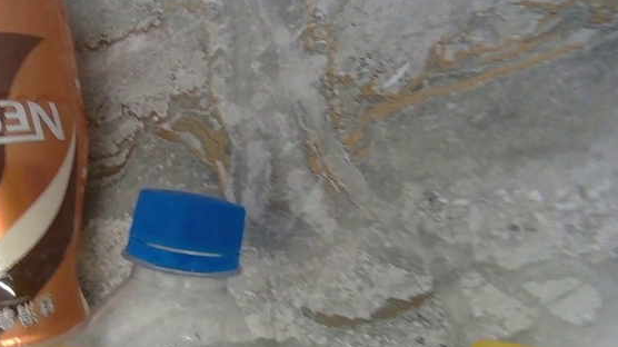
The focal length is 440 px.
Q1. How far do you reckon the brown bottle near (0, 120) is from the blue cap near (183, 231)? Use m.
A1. Close to 0.067 m.

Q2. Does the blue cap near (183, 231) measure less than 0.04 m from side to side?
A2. yes

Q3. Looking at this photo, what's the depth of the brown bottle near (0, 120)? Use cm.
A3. 12.4 cm or so.

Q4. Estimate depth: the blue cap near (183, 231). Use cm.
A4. Approximately 10.4 cm.

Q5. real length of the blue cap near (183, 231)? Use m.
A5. 0.028 m.

